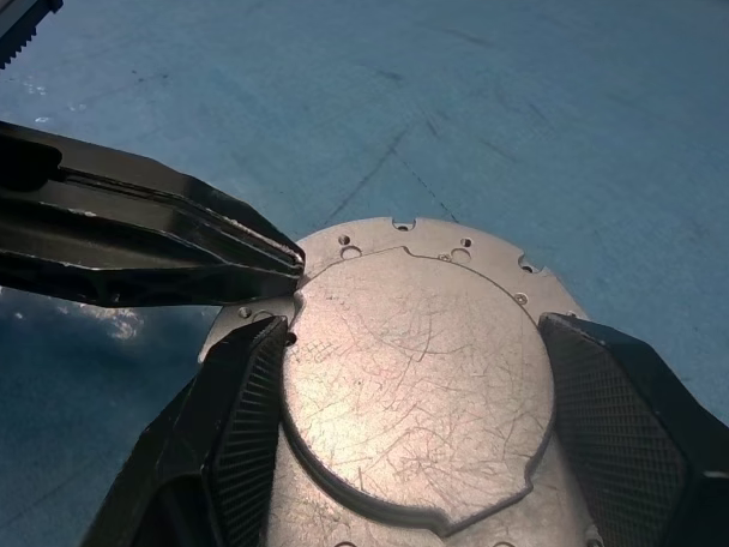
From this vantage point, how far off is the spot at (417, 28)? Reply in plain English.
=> I'd say 0.266 m.
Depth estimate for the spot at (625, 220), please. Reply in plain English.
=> I'd say 0.194 m.
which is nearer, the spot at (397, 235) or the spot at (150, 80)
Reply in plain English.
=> The spot at (397, 235) is in front.
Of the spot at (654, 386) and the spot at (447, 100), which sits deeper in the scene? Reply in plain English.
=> The spot at (447, 100) is farther.
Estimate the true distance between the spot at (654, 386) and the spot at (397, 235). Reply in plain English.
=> Straight line: 0.069 m.
